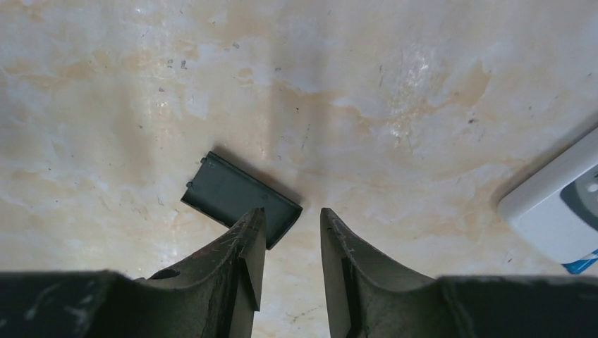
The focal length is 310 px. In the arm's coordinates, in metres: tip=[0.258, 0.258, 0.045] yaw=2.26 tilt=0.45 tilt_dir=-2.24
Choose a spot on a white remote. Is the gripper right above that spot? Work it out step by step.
White remote: pixel (548, 209)
Spot straight below the gripper: (297, 185)
Gap right in the image ≈ 0.129 m
Gap up in the image ≈ 0.001 m
Image right, in the arm's axes = (cos(yaw), sin(yaw)) = (cos(2.26), sin(2.26)) = (-0.636, 0.772)
Image up, in the arm's axes = (-sin(yaw), cos(yaw)) = (-0.772, -0.636)
Move = gap right × image right + gap up × image up = 0.129 × (-0.636, 0.772) + 0.001 × (-0.772, -0.636) = (-0.083, 0.099) m
Goal = tip + move = (0.258, 0.258) + (-0.083, 0.099) = (0.175, 0.357) m
Distance to move = √((-0.083)² + 0.099²) = 0.129 m
Lined up (within 0.02 m)? 0.129 ≥ 0.02, so no
